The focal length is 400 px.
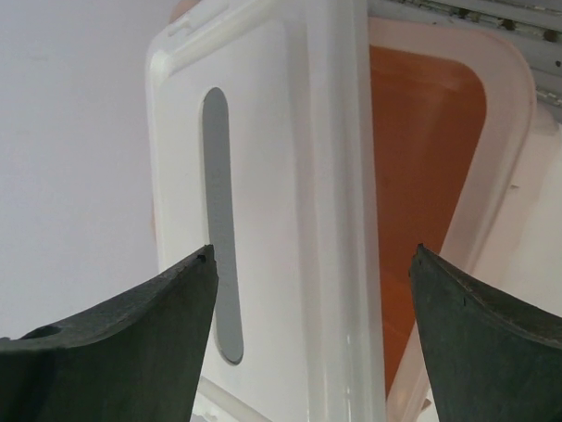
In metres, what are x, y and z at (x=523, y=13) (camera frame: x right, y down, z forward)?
(0.183, -0.149, 0.281)

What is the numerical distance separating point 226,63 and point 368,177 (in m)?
0.114

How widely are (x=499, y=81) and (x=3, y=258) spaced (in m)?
0.536

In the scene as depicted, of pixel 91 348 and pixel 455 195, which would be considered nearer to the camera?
pixel 91 348

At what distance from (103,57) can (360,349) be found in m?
0.405

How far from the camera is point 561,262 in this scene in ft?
0.786

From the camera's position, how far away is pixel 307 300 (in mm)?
189

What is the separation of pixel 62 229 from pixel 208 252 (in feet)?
1.424

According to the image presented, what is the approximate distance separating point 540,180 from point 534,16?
0.129 meters

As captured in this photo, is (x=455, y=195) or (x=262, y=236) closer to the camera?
(x=262, y=236)

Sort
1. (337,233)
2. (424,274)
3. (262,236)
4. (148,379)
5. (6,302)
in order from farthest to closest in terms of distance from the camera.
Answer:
(6,302) → (262,236) → (337,233) → (424,274) → (148,379)

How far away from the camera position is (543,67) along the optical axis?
270 mm

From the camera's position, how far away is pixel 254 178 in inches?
8.47

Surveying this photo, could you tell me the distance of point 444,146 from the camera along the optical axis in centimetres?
29.3

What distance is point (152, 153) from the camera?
321 millimetres

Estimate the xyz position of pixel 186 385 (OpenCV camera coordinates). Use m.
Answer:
(-0.026, 0.049, 0.115)

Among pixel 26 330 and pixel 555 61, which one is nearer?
pixel 555 61

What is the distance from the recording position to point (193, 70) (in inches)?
10.20

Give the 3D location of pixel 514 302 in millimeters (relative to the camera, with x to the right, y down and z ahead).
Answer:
(54, 21, 88)

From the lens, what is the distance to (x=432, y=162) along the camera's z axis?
0.302 metres

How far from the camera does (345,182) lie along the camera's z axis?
6.61 inches

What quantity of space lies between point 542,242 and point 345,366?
16.8cm

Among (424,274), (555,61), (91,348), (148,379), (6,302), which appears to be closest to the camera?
(91,348)
